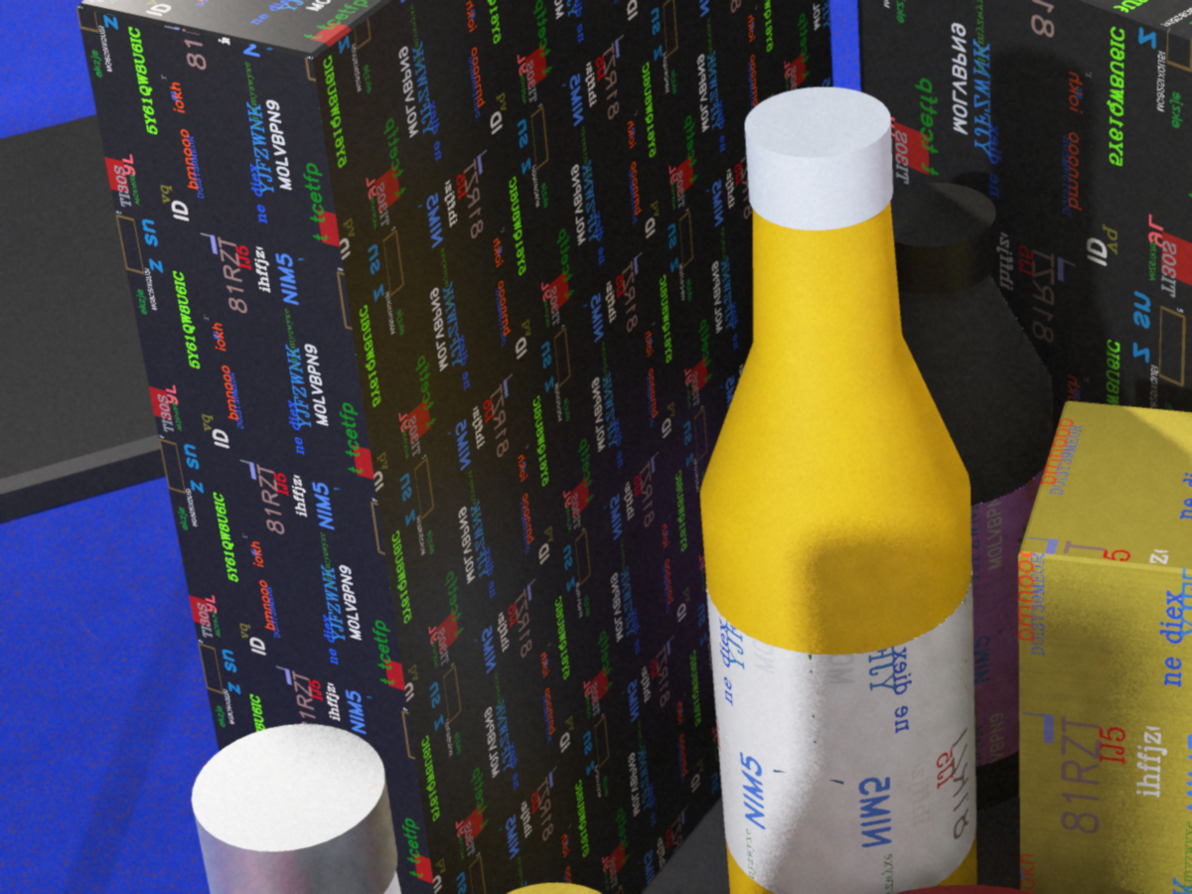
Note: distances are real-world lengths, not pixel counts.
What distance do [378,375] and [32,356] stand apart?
1.324m

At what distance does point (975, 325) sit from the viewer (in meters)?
0.753

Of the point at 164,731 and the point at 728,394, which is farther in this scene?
the point at 164,731

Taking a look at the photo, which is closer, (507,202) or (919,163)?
(507,202)

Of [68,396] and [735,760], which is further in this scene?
[68,396]

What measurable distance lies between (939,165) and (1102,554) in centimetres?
14.6

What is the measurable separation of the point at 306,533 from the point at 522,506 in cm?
5.7

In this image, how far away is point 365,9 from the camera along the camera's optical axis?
1.985 ft

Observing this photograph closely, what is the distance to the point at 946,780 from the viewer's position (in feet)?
2.377

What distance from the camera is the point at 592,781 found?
2.506 ft

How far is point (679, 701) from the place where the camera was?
2.610 ft

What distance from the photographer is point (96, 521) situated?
8.476 feet

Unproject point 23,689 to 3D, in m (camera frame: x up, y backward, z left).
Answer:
(-0.185, -2.406, 0.435)

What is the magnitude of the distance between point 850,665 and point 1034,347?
0.462 feet

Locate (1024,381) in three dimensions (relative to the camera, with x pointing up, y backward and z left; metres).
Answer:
(0.016, -0.762, -0.103)

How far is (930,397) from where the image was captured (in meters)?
0.690

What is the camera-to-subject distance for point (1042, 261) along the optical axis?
0.785 metres
